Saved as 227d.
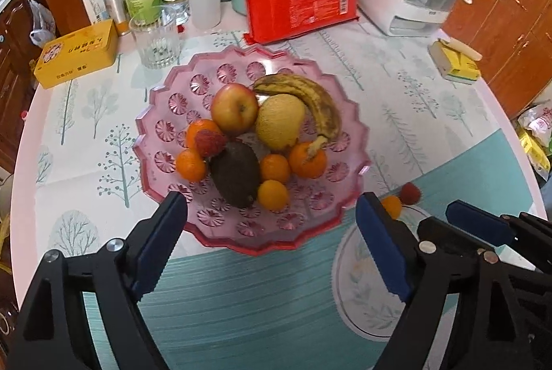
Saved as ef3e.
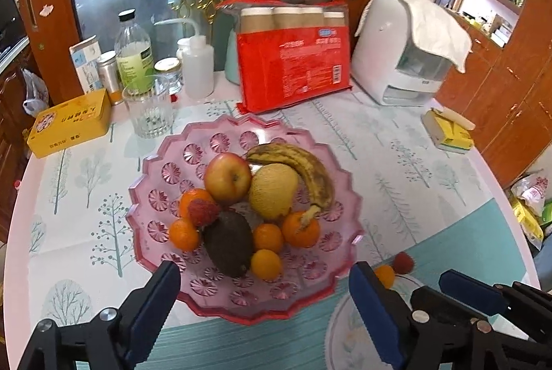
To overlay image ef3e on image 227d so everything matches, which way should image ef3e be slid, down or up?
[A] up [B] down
[A] up
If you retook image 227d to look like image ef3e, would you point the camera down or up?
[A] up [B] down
[A] up
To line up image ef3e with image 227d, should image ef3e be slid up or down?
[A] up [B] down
[A] up
